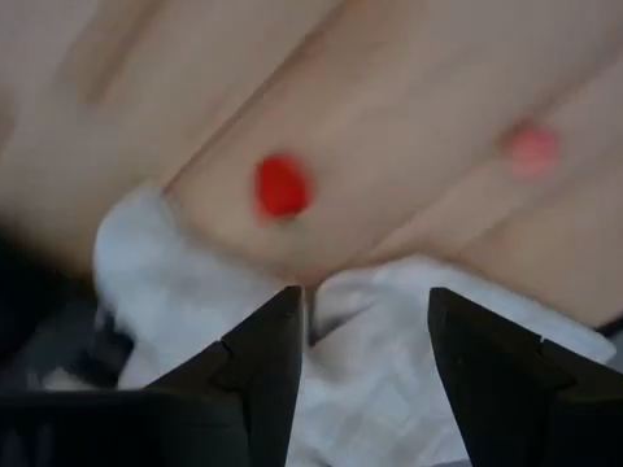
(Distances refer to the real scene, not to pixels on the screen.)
1. dist point (321, 254) to point (253, 117)?
112 mm.
2. What's the depth to point (161, 79)?
261 mm.
3. So how far away from us is point (304, 31) in this picture?
245 mm.
4. How far from point (304, 31) is point (261, 197)?
101 mm.
5. How much is the distance from point (265, 152) to point (161, 79)?
76 mm.
6. Which is more close to camera, point (357, 68) or point (321, 254)?
Point (357, 68).
7. How far is point (253, 117) from me, looking through this camera?
271 mm.
8. What's the distance to point (265, 152) from the camera position?
282 mm.
